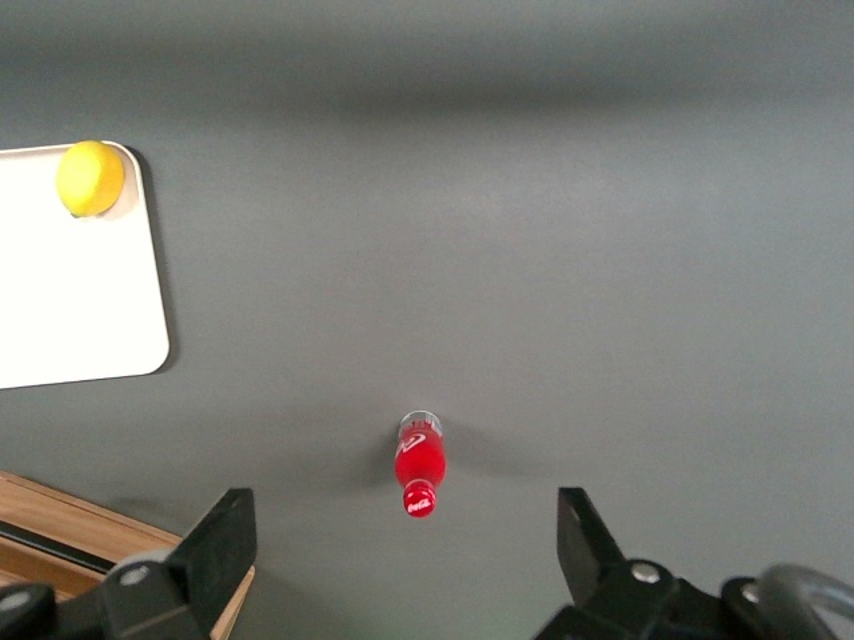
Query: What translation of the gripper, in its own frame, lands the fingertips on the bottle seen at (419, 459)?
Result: 0.5 cm left; 12.5 cm down; 33.2 cm forward
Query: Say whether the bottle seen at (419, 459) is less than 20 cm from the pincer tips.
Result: No
